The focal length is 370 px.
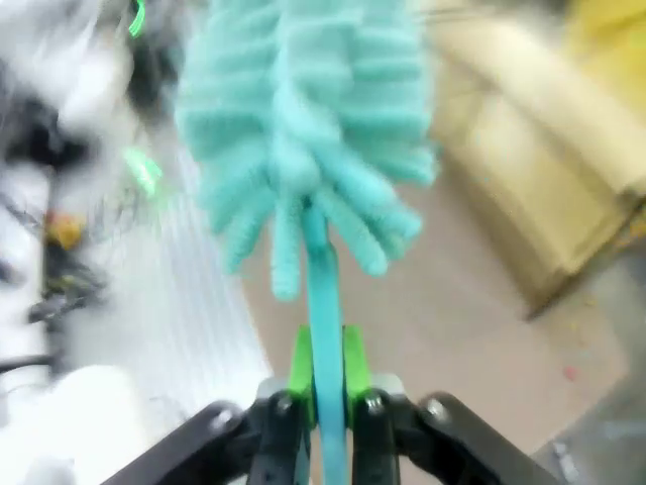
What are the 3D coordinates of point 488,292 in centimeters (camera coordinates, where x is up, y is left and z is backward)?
(-7.2, -28.4, -58.1)

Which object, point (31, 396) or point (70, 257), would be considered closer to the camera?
point (31, 396)

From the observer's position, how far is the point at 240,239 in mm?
108

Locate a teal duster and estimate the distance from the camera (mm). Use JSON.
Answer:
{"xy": [302, 130], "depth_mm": 88}

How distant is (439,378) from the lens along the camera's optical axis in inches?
20.55

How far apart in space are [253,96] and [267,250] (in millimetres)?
573

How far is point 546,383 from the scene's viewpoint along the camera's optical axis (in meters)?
0.493

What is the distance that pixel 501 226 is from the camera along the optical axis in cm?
64.1

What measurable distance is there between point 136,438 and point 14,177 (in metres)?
1.282

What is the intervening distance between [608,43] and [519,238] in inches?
19.68

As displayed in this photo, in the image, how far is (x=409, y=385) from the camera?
20.56 inches

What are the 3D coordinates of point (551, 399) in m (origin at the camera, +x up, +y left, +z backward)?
(-0.243, -0.373, -0.479)

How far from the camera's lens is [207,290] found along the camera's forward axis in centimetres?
79.0

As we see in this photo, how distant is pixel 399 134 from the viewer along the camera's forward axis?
0.325ft

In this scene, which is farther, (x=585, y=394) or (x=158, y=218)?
(x=158, y=218)

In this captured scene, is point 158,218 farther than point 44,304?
Yes

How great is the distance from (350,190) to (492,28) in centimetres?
49.8

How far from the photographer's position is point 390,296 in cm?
59.5
